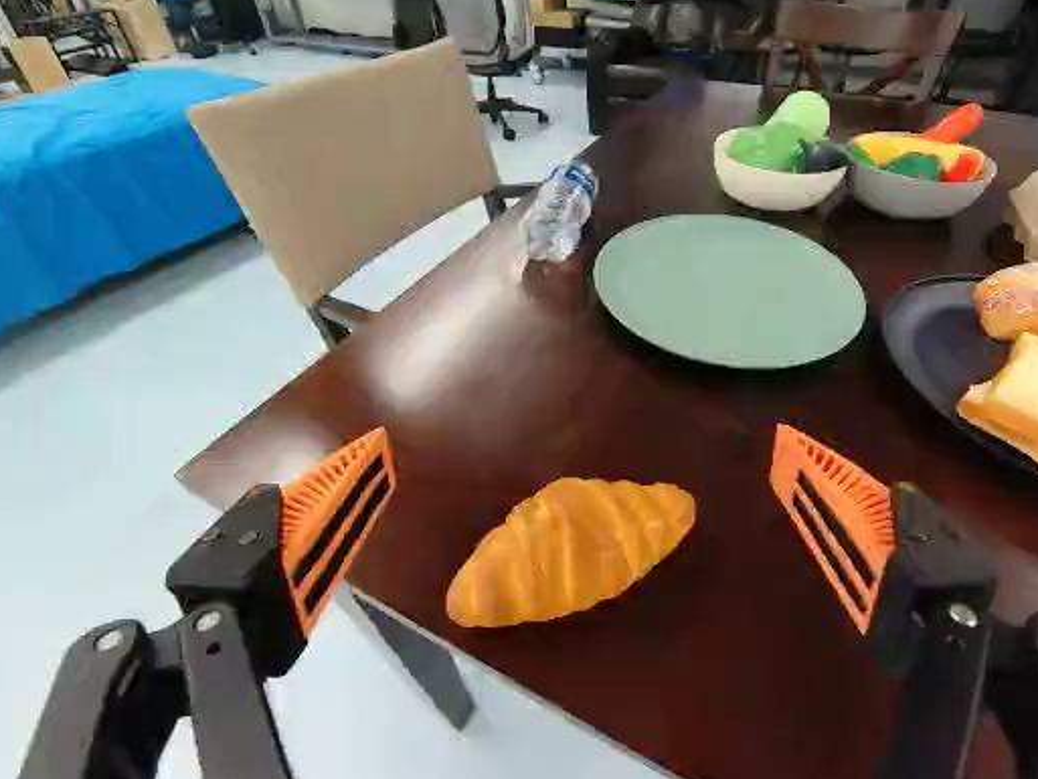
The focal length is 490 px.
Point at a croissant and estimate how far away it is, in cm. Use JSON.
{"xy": [571, 551], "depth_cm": 24.5}
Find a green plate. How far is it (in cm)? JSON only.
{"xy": [729, 288], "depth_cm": 48.6}
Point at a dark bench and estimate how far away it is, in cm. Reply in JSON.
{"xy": [452, 347], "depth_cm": 42.5}
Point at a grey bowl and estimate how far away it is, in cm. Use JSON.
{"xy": [929, 197], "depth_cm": 55.2}
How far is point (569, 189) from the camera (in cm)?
54.8
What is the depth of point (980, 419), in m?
0.342
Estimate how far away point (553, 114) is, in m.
3.221
